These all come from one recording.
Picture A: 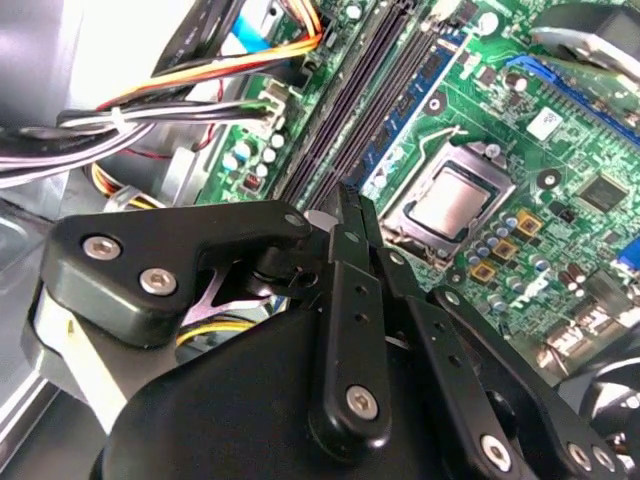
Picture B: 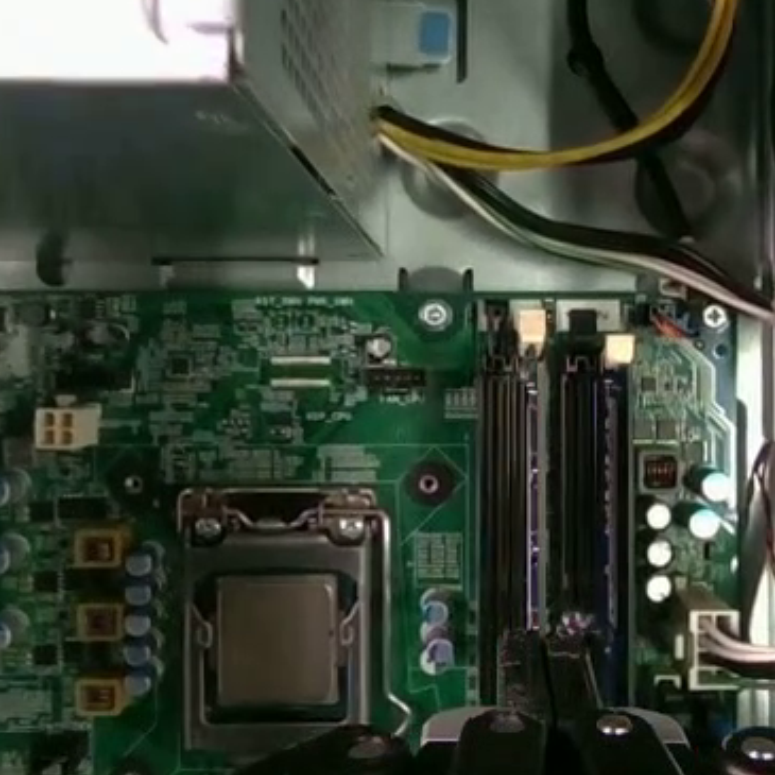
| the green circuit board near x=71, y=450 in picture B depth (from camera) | 21.2 cm |
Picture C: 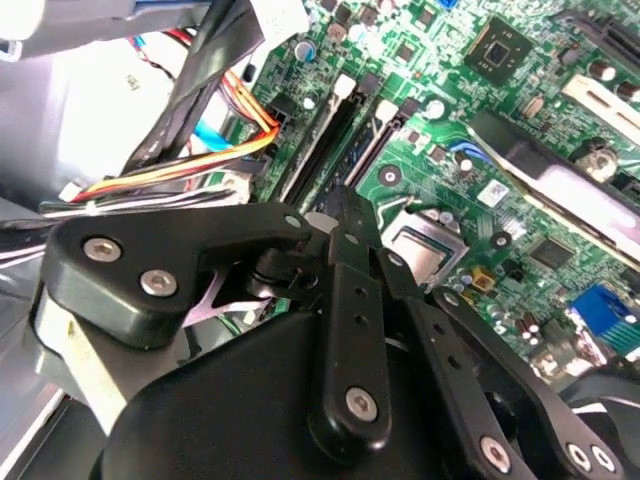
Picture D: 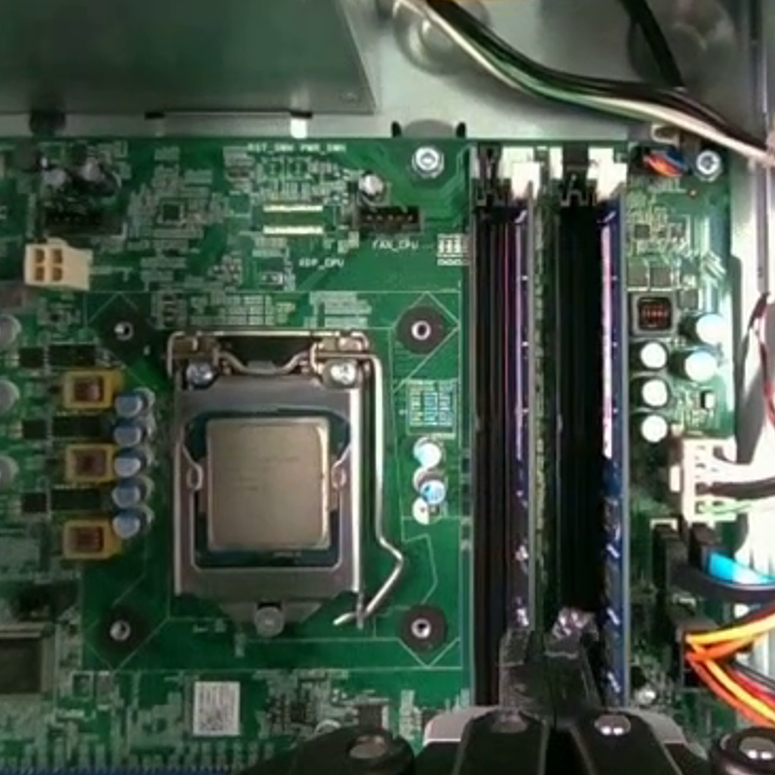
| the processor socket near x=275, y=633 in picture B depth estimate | 20.7 cm |
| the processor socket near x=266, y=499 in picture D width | 3.0 cm |
